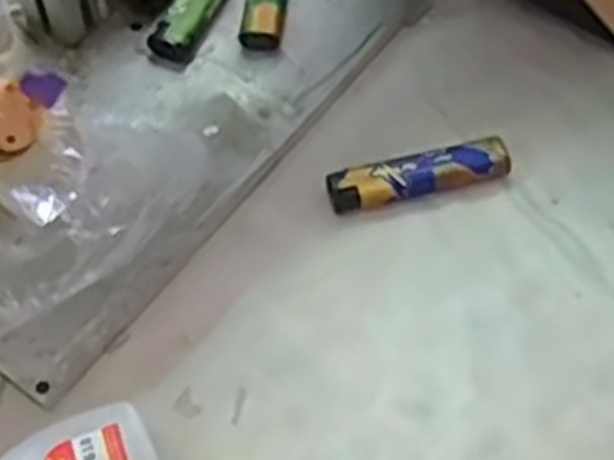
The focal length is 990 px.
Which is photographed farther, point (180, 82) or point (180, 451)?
point (180, 82)

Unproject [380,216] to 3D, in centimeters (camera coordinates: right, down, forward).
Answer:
(3.2, -0.6, 44.2)

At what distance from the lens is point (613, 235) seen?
0.440 m

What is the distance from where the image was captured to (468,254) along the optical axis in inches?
17.18

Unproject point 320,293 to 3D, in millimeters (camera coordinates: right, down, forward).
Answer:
(6, 27, 425)

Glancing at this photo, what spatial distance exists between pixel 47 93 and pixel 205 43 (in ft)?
0.402

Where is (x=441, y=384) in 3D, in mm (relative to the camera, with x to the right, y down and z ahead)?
(55, 63, 405)

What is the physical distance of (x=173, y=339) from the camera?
0.410 metres

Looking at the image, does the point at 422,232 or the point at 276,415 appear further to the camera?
the point at 422,232

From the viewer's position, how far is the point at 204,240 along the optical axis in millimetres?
427

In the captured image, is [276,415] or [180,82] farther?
[180,82]

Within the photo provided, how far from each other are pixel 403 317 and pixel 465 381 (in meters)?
0.038

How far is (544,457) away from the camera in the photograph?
0.389 metres

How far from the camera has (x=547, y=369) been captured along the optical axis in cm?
40.8

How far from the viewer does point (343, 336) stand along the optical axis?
415mm

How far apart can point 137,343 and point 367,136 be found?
0.147 meters

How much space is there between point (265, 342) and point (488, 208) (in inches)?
4.63

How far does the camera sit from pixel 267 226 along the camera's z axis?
443 mm

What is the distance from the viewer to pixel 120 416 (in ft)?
1.195

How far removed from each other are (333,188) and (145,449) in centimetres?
15.0

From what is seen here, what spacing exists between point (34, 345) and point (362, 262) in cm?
14.4
